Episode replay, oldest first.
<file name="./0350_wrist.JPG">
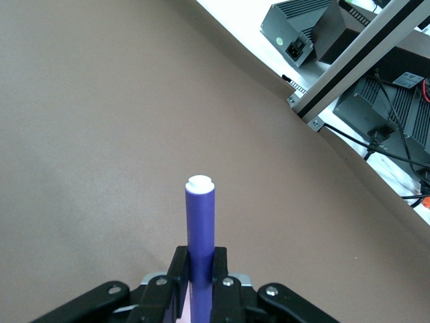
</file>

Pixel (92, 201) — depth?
Approximately 0.277 m.

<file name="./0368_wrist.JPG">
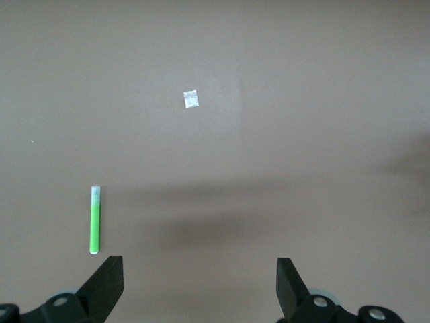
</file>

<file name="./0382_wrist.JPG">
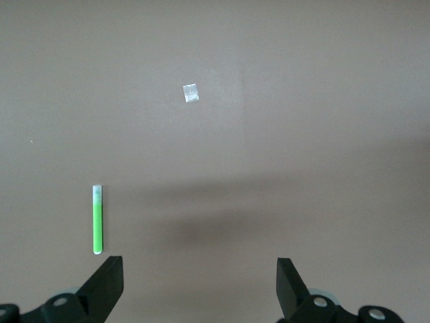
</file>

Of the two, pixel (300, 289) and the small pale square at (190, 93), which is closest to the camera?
Going with pixel (300, 289).

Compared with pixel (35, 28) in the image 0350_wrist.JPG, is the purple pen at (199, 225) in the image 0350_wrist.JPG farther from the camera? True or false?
false

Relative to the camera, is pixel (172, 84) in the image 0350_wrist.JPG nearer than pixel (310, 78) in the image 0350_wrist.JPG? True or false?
true

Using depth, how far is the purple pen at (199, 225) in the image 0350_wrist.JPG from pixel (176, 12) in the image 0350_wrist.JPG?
Looks like 0.434 m.

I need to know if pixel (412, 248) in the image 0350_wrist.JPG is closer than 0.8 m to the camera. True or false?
true

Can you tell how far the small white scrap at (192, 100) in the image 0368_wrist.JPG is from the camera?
Its depth is about 0.478 m.

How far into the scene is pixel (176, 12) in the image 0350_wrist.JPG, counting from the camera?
That's 0.449 m.

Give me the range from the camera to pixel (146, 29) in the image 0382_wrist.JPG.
Approximately 0.449 m.

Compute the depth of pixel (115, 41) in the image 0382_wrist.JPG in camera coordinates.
Maybe 0.451 m.

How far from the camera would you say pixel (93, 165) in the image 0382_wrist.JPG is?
0.479 m.

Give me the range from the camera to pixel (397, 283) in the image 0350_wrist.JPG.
0.355 m or so.

